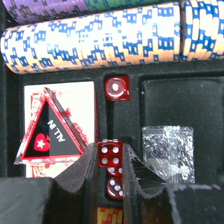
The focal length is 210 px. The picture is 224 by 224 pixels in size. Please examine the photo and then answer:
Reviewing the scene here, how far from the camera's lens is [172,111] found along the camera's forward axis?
0.164 m

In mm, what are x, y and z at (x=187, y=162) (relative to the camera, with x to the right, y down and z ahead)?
(59, 40, 160)

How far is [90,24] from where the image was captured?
0.467 feet

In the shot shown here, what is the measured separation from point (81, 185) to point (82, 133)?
0.094 m

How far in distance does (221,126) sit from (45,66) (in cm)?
14.4

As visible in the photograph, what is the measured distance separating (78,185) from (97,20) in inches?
4.43

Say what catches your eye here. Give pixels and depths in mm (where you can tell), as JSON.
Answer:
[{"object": "red die", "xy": [110, 156], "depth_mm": 140}, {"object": "small clear bag", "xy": [167, 147]}]

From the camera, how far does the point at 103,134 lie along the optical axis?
16.6cm

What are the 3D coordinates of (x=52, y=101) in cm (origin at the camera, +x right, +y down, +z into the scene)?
(-4.8, -0.8, 16.6)

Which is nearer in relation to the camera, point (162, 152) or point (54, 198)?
point (54, 198)

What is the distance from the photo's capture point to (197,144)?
0.158 meters

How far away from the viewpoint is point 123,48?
0.139 m

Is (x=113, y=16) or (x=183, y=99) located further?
(x=183, y=99)

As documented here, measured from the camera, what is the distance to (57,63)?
6.26 inches

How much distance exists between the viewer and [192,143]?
159 mm

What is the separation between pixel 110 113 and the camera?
170 mm

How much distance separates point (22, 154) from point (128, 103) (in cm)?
9.9

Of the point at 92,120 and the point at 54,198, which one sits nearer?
the point at 54,198
